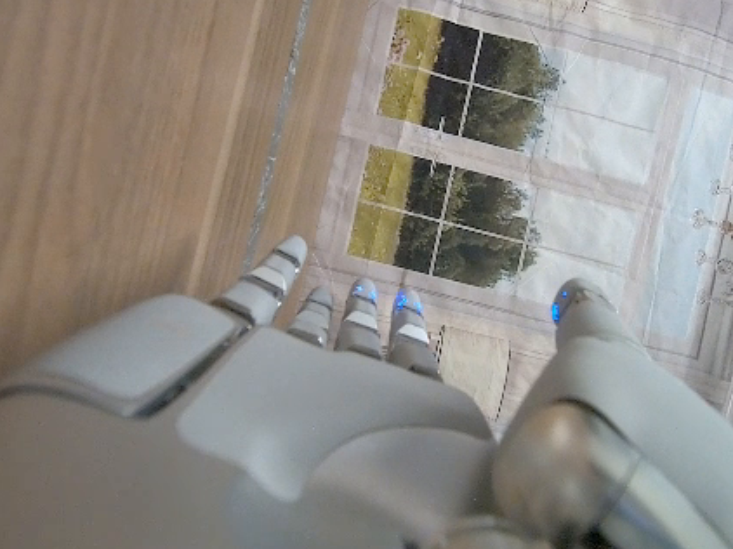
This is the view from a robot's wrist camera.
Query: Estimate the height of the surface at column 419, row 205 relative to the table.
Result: 13.6 centimeters.
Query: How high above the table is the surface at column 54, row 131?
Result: 0.0 centimeters.
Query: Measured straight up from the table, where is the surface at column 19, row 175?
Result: 0.0 centimeters.
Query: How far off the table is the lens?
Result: 10.1 centimeters.
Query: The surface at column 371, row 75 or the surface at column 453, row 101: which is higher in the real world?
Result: The surface at column 453, row 101.
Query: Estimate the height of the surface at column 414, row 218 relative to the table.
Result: 13.4 centimeters.
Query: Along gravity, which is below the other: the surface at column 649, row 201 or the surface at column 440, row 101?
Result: The surface at column 440, row 101.
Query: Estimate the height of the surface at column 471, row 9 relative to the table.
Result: 14.7 centimeters.
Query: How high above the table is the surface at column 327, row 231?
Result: 1.7 centimeters.
